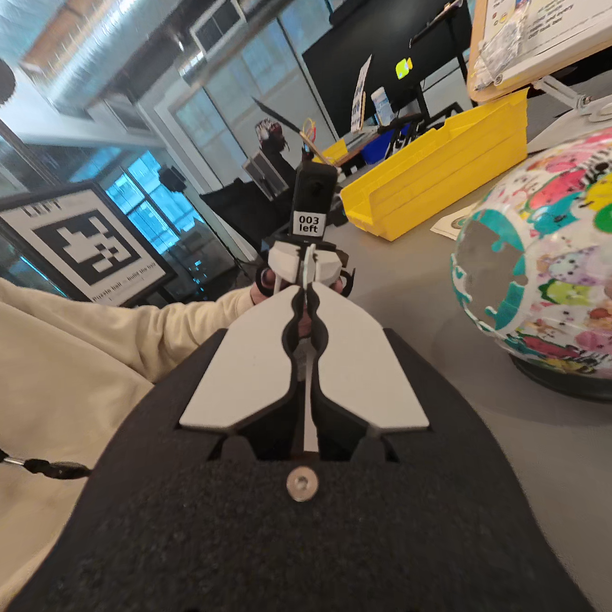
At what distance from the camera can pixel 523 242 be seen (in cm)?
11.8

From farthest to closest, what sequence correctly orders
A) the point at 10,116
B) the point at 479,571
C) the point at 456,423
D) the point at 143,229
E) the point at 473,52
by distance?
the point at 143,229, the point at 10,116, the point at 473,52, the point at 456,423, the point at 479,571

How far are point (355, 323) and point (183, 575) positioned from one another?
0.078m

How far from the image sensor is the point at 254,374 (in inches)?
3.02

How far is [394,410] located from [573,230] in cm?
11.0

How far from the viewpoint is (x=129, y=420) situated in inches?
2.52

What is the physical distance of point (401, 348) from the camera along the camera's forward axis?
0.087 metres

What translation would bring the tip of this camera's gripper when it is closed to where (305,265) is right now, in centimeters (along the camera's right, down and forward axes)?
(0.0, -1.8, 2.7)

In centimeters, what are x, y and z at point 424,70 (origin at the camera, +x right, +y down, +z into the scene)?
(135.7, -270.5, 295.1)

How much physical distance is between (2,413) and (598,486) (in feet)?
1.564

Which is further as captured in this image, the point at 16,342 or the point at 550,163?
the point at 16,342

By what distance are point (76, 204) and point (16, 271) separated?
362.2 cm

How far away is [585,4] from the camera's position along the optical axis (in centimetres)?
31.2

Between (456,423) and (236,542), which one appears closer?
(236,542)

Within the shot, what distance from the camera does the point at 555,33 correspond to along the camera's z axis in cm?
34.1

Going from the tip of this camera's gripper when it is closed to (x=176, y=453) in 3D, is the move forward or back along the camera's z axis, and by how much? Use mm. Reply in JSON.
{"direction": "back", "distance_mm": 86}

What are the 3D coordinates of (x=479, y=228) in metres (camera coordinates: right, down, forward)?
(0.096, -0.043, 0.142)

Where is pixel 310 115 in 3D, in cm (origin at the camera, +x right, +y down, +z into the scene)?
(7.4, -328.3, 443.3)

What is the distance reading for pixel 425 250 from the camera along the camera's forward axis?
15.50 inches

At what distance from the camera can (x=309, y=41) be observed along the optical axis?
3.989m

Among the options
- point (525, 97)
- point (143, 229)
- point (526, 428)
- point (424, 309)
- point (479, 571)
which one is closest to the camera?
point (479, 571)

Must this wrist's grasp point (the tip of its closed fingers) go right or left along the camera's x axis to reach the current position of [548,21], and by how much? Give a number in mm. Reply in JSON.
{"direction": "right", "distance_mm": 326}

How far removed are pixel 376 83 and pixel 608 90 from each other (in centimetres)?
342.5

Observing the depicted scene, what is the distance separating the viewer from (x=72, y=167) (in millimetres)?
3521

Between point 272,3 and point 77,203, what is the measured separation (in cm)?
459.6

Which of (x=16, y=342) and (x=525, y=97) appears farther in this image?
(x=525, y=97)

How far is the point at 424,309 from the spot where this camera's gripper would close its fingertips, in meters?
0.202
